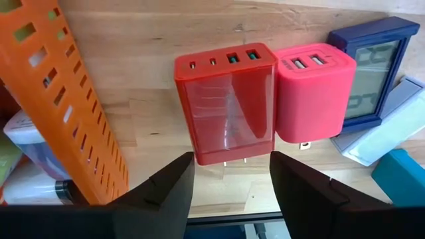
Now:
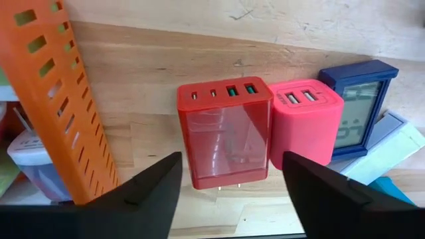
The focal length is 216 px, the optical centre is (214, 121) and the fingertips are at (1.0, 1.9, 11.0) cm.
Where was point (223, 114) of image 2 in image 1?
[224, 83]
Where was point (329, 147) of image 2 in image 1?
[340, 115]
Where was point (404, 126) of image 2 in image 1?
[422, 91]
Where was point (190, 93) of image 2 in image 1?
[188, 64]
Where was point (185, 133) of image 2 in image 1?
[185, 105]
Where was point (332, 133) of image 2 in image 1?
[343, 99]
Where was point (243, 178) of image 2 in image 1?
[248, 152]
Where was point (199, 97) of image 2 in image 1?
[198, 67]
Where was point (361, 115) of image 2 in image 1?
[375, 80]
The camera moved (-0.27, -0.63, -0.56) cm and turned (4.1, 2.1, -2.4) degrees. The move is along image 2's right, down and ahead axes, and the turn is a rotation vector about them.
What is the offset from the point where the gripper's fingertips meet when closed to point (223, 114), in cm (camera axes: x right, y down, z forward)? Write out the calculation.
Match in image 1: (224, 83)
Lens distortion: small
Without the rotation = (224, 83) rotated by (-4.1, -2.1, 2.4) degrees = (217, 99)
Parallax in y = 99 - 114 = -15 px
Pixels from centre = 99 - 121 = -22 px
Depth = (focal length * move down - pixels from centre * move ahead) / parallax = (216 * (-0.63) - (-22) * (-0.56)) / (-15) = (-136.08 - 12.32) / (-15) = -148.4 / (-15) = 9.9 cm
Right of the camera = (x - centre x) * depth / focal length = (223 - 214) * 9.9 / 216 = 0.4 cm
Down from the camera = (y - centre y) * depth / focal length = (114 - 121) * 9.9 / 216 = -0.3 cm
Offset = (right, down, depth) - fingertips = (0.4, -0.3, 9.9) - (1.0, 1.9, 11.0) = (-0.6, -2.2, -1.1) cm
Between the fingers? no
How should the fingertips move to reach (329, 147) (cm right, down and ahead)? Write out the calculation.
Match in image 1: (340, 115)
Lens distortion: small
Without the rotation = (340, 115) rotated by (-4.1, -2.1, 2.4) degrees = (330, 135)
Parallax in y = 135 - 147 = -12 px
Pixels from centre = 135 - 121 = 14 px
Depth = (focal length * move down - pixels from centre * move ahead) / parallax = (216 * (-0.63) - 14 * (-0.56)) / (-12) = (-136.08 - (-7.84)) / (-12) = -128.24 / (-12) = 10.7 cm
Right of the camera = (x - centre x) * depth / focal length = (329 - 214) * 10.7 / 216 = 5.7 cm
Down from the camera = (y - centre y) * depth / focal length = (147 - 121) * 10.7 / 216 = 1.3 cm
Offset = (right, down, depth) - fingertips = (5.7, 1.3, 10.7) - (1.0, 1.9, 11.0) = (4.7, -0.6, -0.3) cm
Between the fingers? maybe
